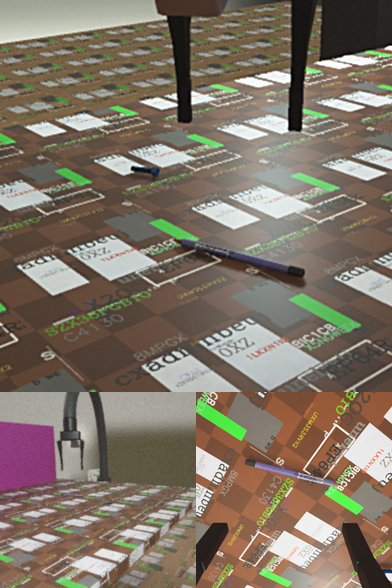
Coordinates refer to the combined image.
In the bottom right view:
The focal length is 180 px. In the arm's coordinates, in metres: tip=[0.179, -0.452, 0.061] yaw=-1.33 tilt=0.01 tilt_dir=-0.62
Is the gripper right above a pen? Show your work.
Pen: pixel (290, 473)
Where the gripper would land: (291, 473)
Gap right in the image ≈ -0.002 m
Gap up in the image ≈ 0.001 m
Image right, in the arm's axes = (cos(yaw), sin(yaw)) = (cos(-1.33), sin(-1.33)) = (0.238, -0.971)
Image up, in the arm's axes = (-sin(yaw), cos(yaw)) = (0.971, 0.238)
Move = gap right × image right + gap up × image up = -0.002 × (0.238, -0.971) + 0.001 × (0.971, 0.238) = (0.000, 0.002) m
New position = tip + move = (0.179, -0.452) + (0.000, 0.002) = (0.179, -0.450) m
Length of the move = √(0.000² + 0.002²) = 0.002 m
Lined up (within 0.02 m)? 0.002 < 0.02, so yes
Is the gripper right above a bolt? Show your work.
Bolt: pixel (388, 571)
Where the gripper would land: (291, 473)
Gap right in the image ≈ 0.147 m
Gap up in the image ≈ -0.162 m
Image right, in the arm's axes = (cos(yaw), sin(yaw)) = (cos(-1.33), sin(-1.33)) = (0.238, -0.971)
Image up, in the arm's axes = (-sin(yaw), cos(yaw)) = (0.971, 0.238)
Move = gap right × image right + gap up × image up = 0.147 × (0.238, -0.971) + (-0.162) × (0.971, 0.238) = (-0.122, -0.181) m
New position = tip + move = (0.179, -0.452) + (-0.122, -0.181) = (0.057, -0.633) m
Length of the move = √((-0.122)² + (-0.181)²) = 0.218 m
Lined up (within 0.02 m)? 0.218 ≥ 0.02, so no
